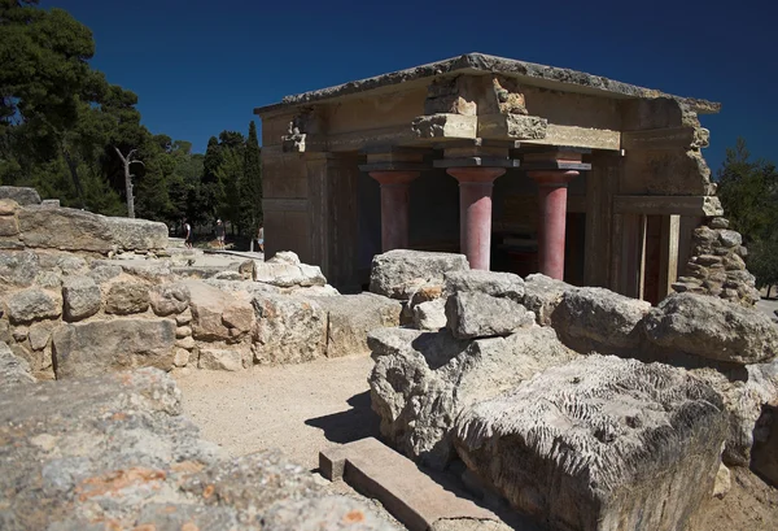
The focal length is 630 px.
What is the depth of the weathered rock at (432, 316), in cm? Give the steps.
Endpoints: (412, 318), (446, 318)
True span ≈ 26.1 cm
Span in pixels = 446 − 412 = 34 px
Distance = focal length × true span / span in pixels = 630 × 26.1 / 34 = 483.6 cm
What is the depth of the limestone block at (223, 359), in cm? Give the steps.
Endpoints: (198, 358), (242, 360)
True span ≈ 36.3 cm
Span in pixels = √((242 − 198)² + (360 − 358)²) = 44 px
Distance = focal length × true span / span in pixels = 630 × 36.3 / 44 = 519.8 cm
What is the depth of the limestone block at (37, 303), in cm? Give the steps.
Endpoints: (7, 308), (61, 297)
True span ≈ 37.3 cm
Span in pixels = √((61 − 7)² + (308 − 297)²) = 55 px
Distance = focal length × true span / span in pixels = 630 × 37.3 / 55 = 427.3 cm
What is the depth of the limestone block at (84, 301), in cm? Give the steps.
Endpoints: (79, 276), (79, 320)
True span ≈ 31.9 cm
Span in pixels = 320 − 276 = 44 px
Distance = focal length × true span / span in pixels = 630 × 31.9 / 44 = 456.8 cm
